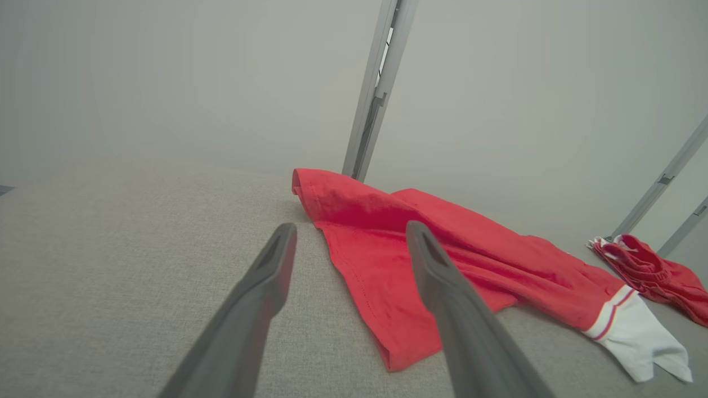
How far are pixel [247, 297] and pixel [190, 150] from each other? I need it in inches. 29.7
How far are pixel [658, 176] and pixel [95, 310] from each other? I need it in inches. 55.0
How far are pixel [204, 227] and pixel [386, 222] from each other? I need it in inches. 8.2
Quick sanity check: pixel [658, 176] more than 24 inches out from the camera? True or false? true
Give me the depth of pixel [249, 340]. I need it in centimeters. 6.4
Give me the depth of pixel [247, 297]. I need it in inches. 2.8
